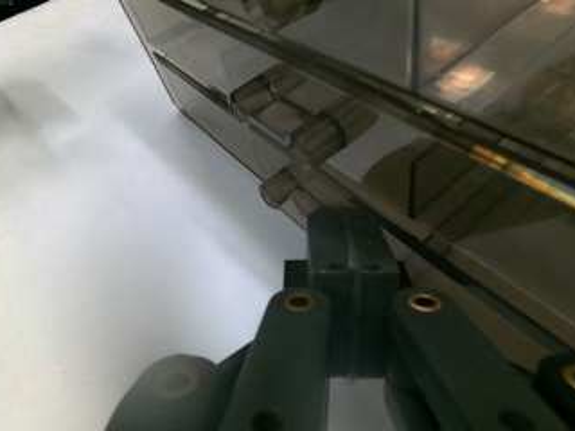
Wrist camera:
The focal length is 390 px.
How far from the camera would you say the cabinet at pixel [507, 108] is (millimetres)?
51 mm
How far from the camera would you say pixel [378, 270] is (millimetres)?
72 mm
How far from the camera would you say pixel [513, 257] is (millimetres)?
64 mm
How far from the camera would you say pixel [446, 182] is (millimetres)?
69 mm
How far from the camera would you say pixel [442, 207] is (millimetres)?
74 mm
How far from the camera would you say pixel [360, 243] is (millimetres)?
81 mm
